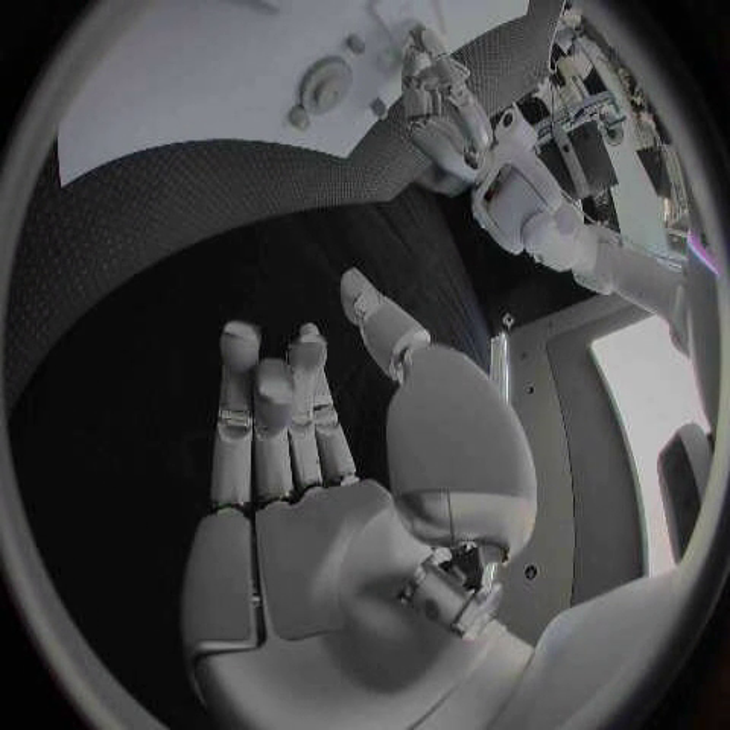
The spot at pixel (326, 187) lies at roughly 36.3 cm from the camera.
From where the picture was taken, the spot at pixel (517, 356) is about 260.1 cm away.
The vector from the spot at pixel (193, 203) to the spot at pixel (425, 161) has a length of 66.8 cm.
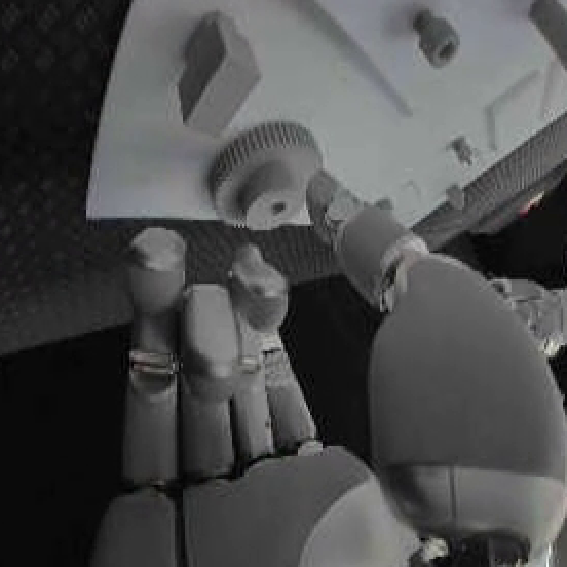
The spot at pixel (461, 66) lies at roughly 10.1 cm from the camera.
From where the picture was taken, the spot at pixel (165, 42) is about 6.9 cm away.
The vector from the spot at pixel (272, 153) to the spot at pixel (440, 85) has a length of 8.9 cm.
